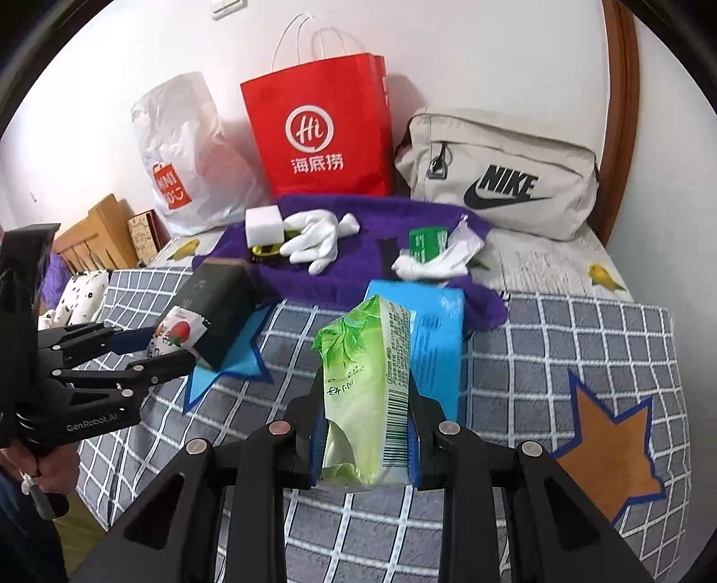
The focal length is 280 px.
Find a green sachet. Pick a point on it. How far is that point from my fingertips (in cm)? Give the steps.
Where the fingertips would meet: at (366, 381), depth ≈ 12.9 cm
Green sachet: at (362, 349), depth ≈ 9.8 cm
Ahead = object depth - fingertip depth = 9.8 - 12.9 = -3.1 cm
Right of the fingertips ≈ -0.2 cm
Down from the fingertips ≈ -2.1 cm
Distance = √(ahead² + right² + down²) = √((-3.1)² + (-0.2)² + (-2.1)²) = 3.7 cm
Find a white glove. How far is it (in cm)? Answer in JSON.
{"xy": [317, 243], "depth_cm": 35.2}
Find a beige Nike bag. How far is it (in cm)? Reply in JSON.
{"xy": [514, 171], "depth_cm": 33.2}
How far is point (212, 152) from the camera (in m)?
0.38
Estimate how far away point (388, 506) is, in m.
0.17
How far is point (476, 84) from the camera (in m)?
0.36
